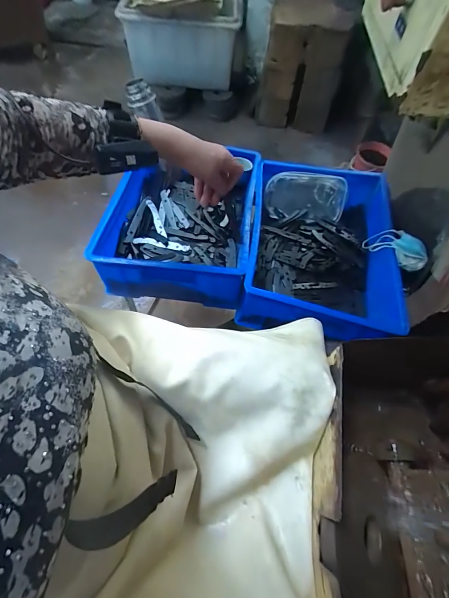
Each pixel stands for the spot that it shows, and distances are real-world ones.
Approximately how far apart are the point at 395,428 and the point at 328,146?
195.2 cm

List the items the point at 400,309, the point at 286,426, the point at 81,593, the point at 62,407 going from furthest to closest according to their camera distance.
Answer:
the point at 400,309
the point at 286,426
the point at 81,593
the point at 62,407

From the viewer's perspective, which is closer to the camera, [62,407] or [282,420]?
[62,407]

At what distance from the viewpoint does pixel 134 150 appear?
379 millimetres

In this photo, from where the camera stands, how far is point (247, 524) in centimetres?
39.5

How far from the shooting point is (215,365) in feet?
1.285

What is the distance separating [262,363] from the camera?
15.73 inches

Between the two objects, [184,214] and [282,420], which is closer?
[282,420]

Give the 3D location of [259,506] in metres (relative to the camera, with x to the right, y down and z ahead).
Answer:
(0.048, 0.283, 0.419)

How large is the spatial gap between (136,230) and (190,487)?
0.501 metres

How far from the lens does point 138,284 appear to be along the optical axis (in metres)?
0.633

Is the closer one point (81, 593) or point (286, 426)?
point (81, 593)

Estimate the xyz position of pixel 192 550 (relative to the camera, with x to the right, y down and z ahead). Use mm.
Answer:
(-39, 302, 369)

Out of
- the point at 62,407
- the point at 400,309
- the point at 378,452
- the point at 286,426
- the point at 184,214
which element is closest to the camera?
the point at 62,407

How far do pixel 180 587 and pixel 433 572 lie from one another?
13.19 inches

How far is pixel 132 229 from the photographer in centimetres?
67.0

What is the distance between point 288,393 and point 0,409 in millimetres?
308

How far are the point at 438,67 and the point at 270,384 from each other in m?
0.420

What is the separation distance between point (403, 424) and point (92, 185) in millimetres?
1831

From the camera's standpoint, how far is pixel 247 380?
0.390m

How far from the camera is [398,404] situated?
22.70 inches

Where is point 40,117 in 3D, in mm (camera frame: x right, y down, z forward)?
(-200, -197, 334)

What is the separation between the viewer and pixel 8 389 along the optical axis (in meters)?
0.170
